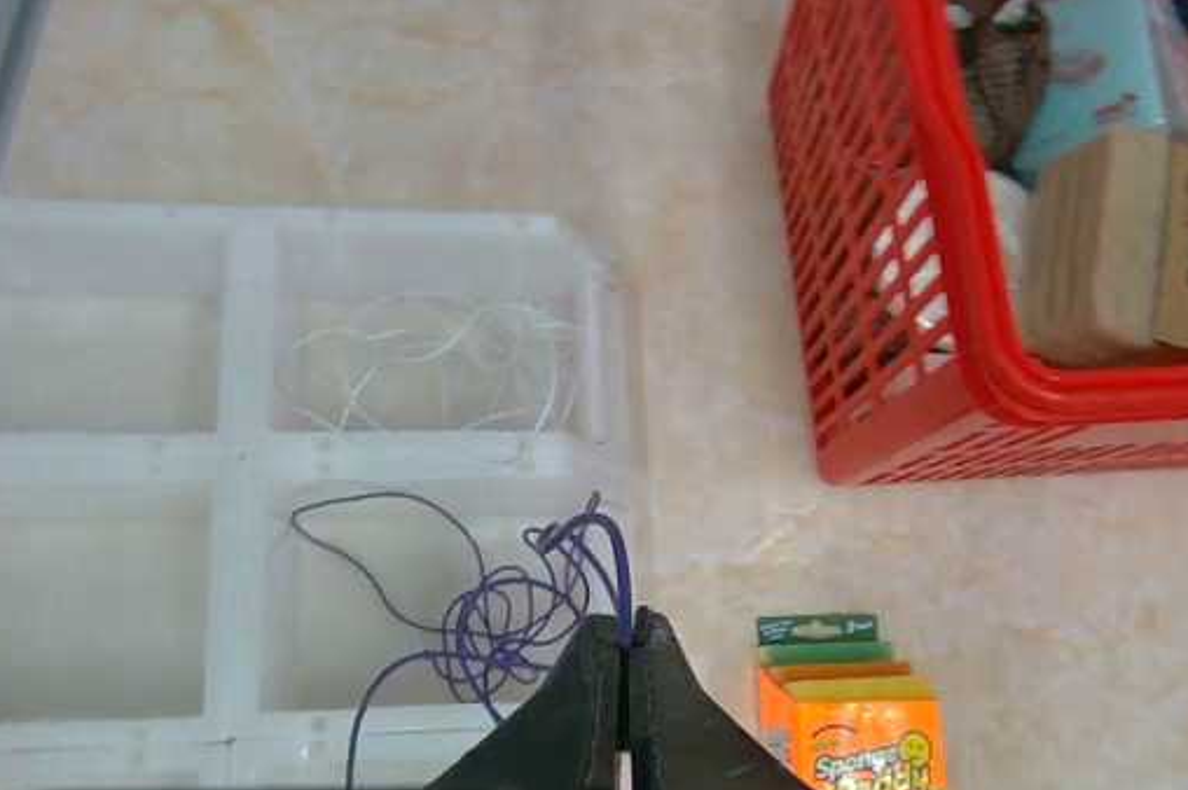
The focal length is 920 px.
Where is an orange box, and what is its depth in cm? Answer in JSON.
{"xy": [873, 756], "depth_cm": 42.2}
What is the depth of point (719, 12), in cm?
57.5
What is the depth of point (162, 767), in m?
0.368
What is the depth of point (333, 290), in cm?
47.2
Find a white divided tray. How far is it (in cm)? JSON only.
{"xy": [113, 393], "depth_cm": 47.1}
